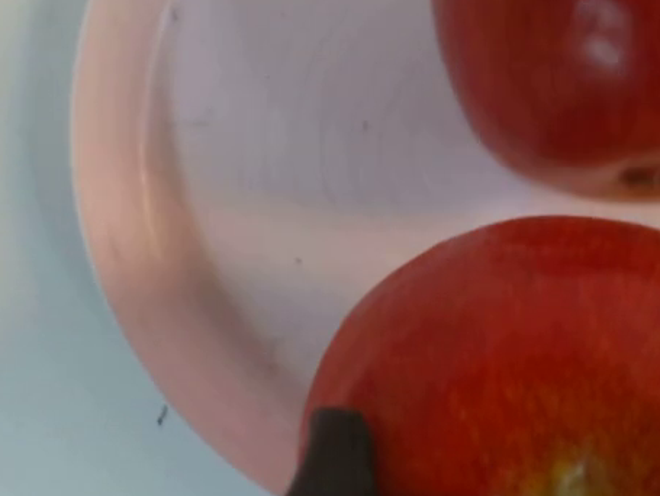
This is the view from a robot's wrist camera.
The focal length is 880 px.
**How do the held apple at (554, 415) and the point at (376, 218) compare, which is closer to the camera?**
The held apple at (554, 415).

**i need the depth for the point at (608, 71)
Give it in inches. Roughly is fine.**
5 in.

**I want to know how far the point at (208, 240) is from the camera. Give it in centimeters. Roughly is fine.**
22 cm.

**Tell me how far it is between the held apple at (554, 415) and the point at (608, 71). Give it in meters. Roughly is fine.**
0.06 m.

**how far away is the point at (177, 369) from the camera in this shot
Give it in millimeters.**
209 mm.

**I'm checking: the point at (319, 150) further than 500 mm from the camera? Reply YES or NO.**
NO.

